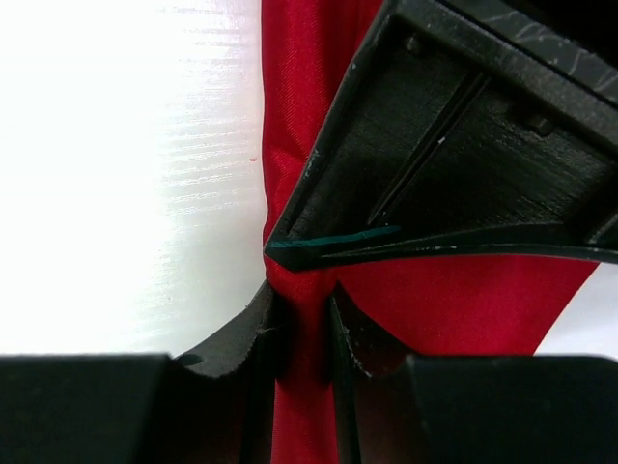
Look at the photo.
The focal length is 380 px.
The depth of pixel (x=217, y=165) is 13.8 centimetres.
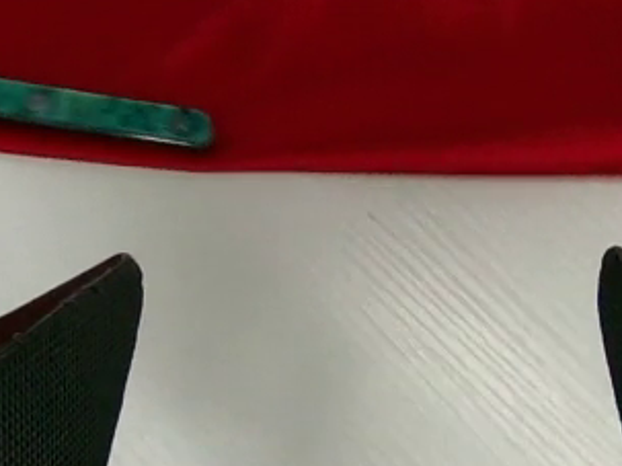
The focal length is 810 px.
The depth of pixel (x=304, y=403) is 27.1 centimetres.
